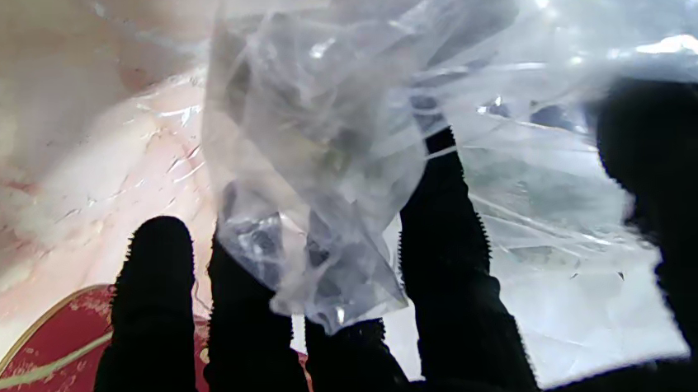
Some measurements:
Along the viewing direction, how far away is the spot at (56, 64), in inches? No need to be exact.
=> 7 in.
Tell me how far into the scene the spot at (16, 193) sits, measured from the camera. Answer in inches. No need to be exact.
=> 7 in.
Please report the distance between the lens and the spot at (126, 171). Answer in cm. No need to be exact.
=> 23 cm.
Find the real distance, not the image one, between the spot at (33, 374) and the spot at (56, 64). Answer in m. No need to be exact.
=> 0.13 m.
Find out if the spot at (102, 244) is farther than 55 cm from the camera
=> No.
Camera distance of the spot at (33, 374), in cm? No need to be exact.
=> 19 cm.
